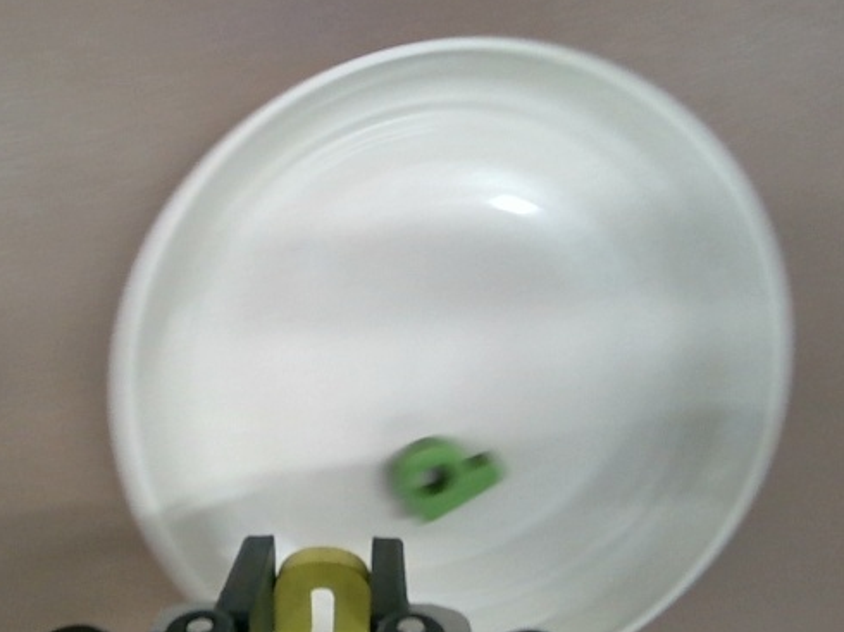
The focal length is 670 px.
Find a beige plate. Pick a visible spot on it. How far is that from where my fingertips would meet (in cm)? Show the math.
Where the fingertips would meet: at (325, 579), depth ≈ 16.4 cm
Beige plate: at (641, 266), depth ≈ 20.8 cm
Ahead = object depth - fingertip depth = 20.8 - 16.4 = 4.4 cm
Right of the fingertips ≈ 9.6 cm
Down from the fingertips ≈ -8.2 cm
Total distance = √(ahead² + right² + down²) = √(4.4² + 9.6² + (-8.2)²) = 13.4 cm
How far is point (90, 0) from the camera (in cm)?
18.4
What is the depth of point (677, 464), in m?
0.219
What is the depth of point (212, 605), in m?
0.128
